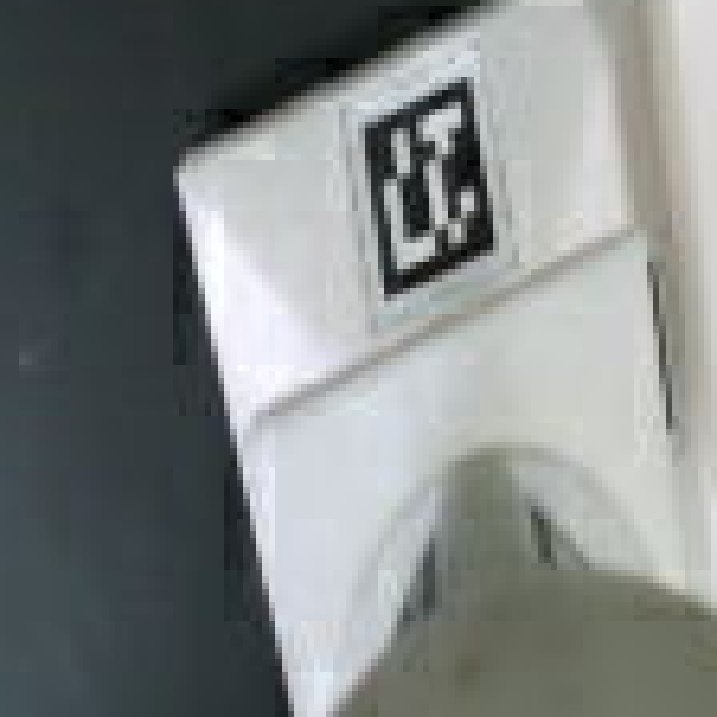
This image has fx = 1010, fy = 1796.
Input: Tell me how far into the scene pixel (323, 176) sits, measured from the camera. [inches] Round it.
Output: 7
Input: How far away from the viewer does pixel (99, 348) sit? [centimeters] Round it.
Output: 21
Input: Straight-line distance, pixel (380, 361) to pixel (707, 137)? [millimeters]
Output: 63
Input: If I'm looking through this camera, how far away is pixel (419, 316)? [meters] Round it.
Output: 0.18
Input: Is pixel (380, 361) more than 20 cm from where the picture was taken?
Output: No.
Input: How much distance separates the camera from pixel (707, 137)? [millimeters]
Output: 164
